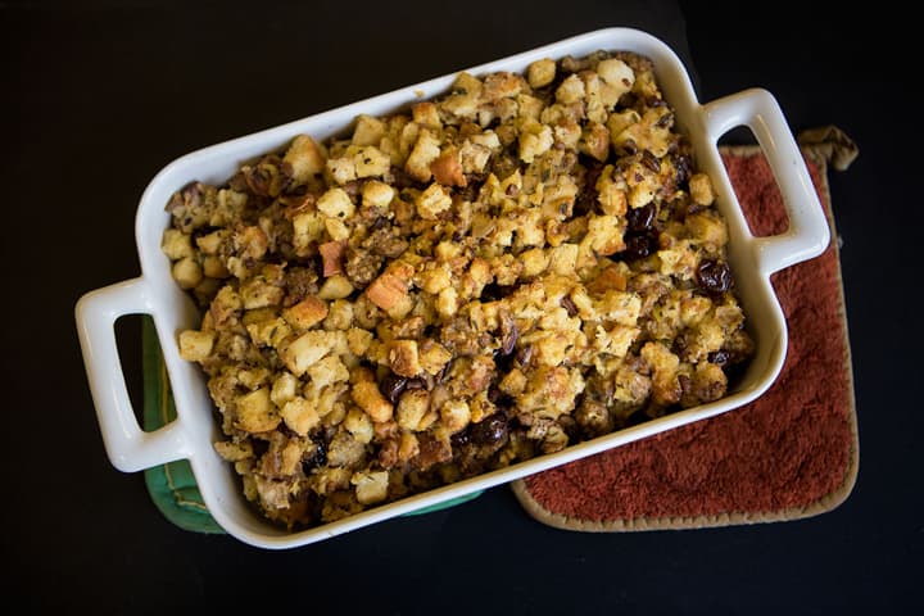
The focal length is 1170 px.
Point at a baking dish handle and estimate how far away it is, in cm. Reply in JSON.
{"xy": [113, 384], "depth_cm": 55.3}
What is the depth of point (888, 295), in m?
0.711
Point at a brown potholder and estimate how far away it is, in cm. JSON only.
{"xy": [751, 436], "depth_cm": 67.3}
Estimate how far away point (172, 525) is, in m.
0.672
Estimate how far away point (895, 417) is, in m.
0.699
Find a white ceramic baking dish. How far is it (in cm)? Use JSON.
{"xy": [322, 126], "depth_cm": 59.3}
